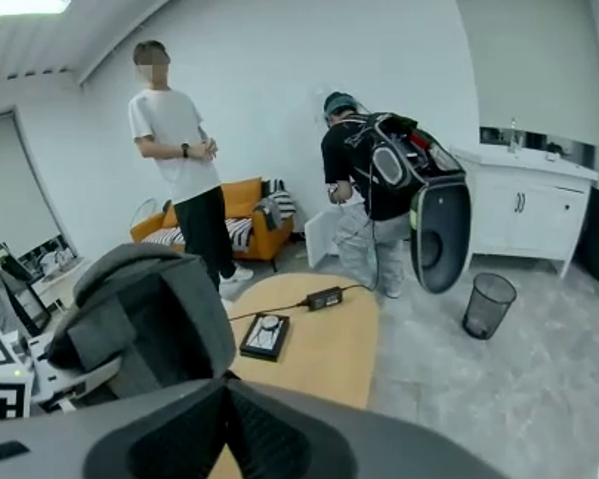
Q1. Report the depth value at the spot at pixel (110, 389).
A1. 0.153 meters.

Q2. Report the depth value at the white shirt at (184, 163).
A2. 1.077 meters.

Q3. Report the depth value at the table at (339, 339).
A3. 0.584 meters.

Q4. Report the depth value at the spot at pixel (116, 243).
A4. 2.345 meters.

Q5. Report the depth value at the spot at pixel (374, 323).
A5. 0.627 meters.

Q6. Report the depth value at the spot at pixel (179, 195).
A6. 1.116 meters.

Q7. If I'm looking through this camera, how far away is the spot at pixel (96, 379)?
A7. 0.136 meters.

